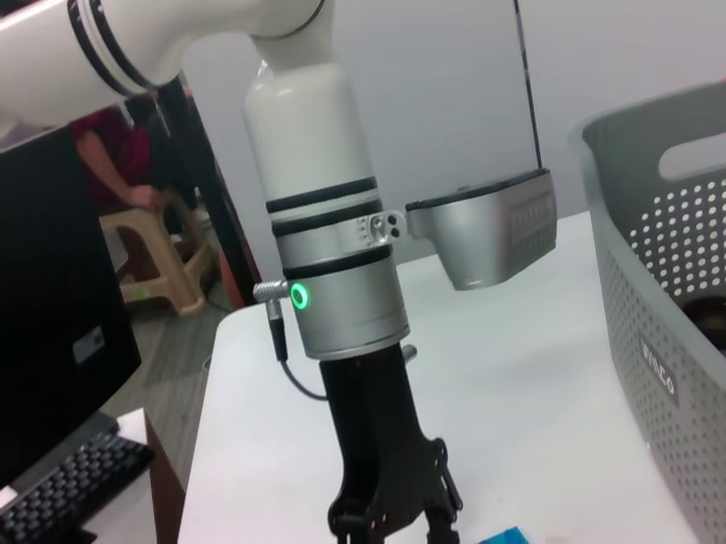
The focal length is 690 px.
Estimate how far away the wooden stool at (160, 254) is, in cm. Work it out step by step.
Real size ~ 43.6 cm
Endpoints: (143, 210), (184, 314)
Size in the image = sqrt((184 - 143)**2 + (314 - 210)**2) = 112 px
Distance = focal length * real size / size in the image = 690 * 43.6 / 112 = 268.6 cm
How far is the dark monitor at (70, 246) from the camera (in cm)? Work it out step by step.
Real size ~ 38.0 cm
Endpoints: (70, 133), (70, 433)
Size in the image = 433 - 133 = 300 px
Distance = focal length * real size / size in the image = 690 * 38.0 / 300 = 87.4 cm
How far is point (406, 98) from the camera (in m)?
0.832
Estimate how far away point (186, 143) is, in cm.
125.0
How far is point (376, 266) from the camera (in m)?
0.346
